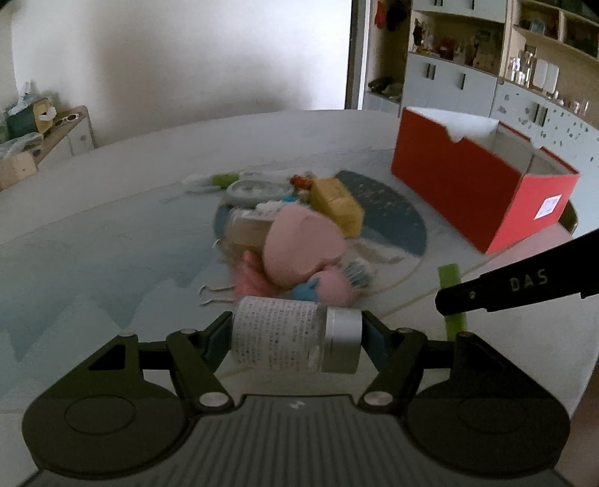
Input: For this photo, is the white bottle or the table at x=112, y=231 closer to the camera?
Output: the white bottle
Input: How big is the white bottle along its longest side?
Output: about 0.056 m
